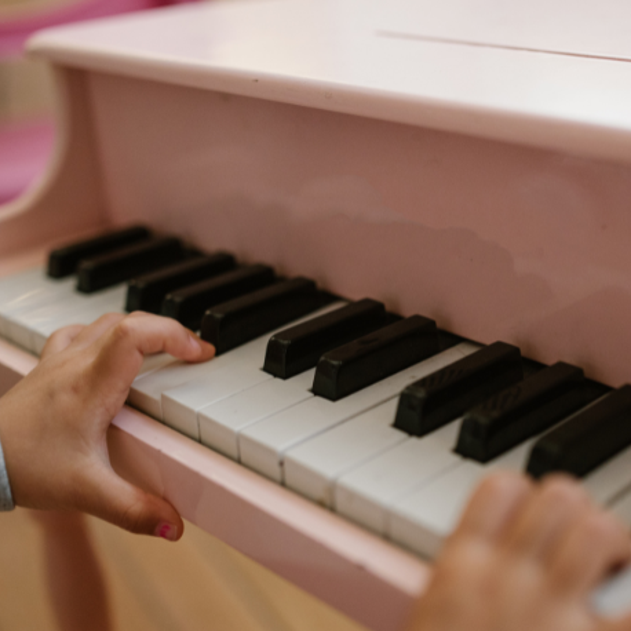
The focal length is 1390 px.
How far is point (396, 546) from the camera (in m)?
0.440
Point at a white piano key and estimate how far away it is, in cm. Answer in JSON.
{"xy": [328, 415], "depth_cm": 48.8}
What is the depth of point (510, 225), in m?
0.503
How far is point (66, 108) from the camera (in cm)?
67.9
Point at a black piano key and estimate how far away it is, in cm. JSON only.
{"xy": [597, 433], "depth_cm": 45.1}
